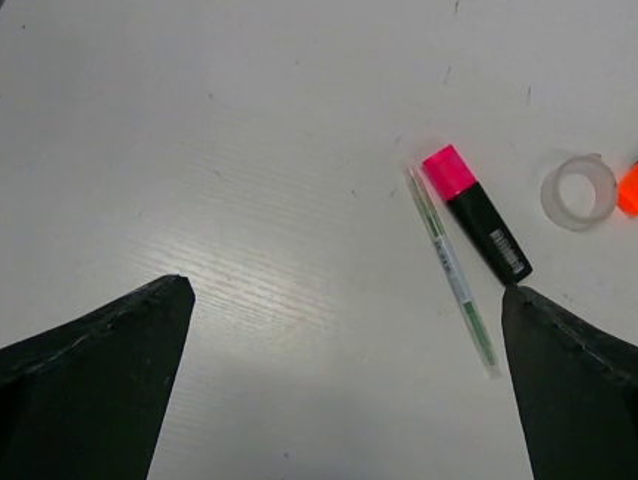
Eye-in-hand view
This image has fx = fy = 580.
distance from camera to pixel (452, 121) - 40.8 centimetres.
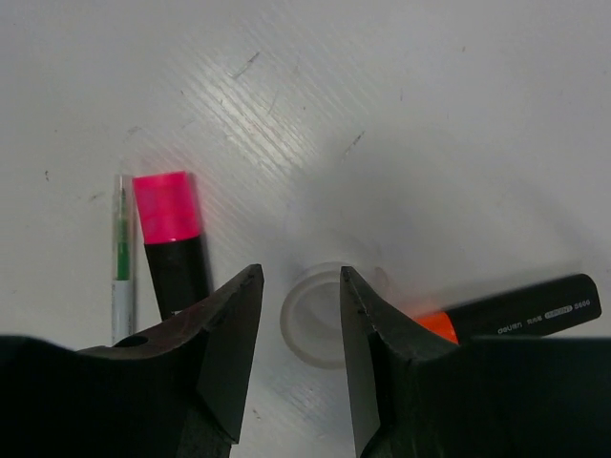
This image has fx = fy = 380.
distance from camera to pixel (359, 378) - 8.2 centimetres.
